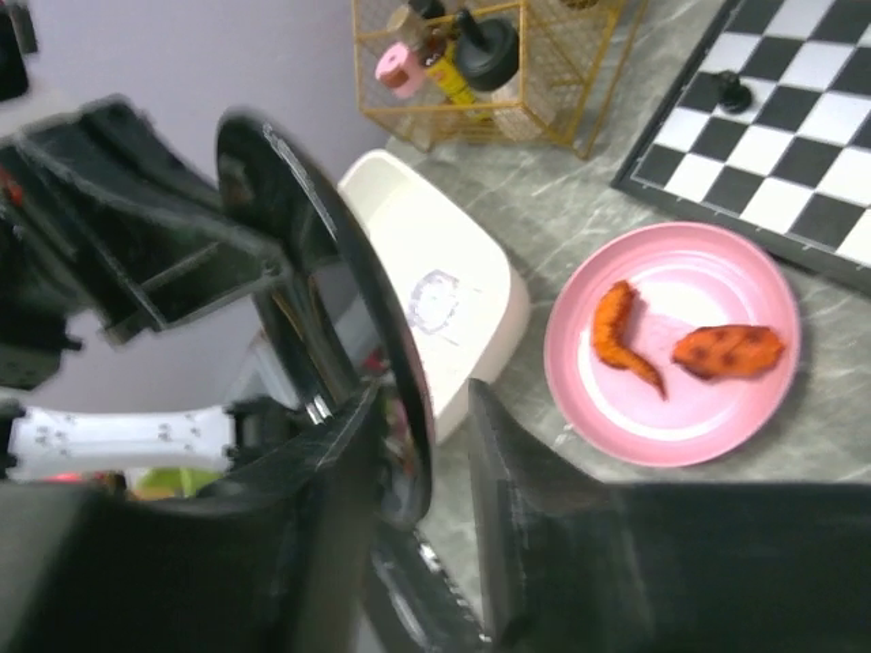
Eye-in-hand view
The food seen at 730,350 — how wide is it in reality? 3.9 cm
For a two-finger grasp, how wide is the pink plate? 19.8 cm
Give me the range from the camera to the pink plate. 44.3 cm
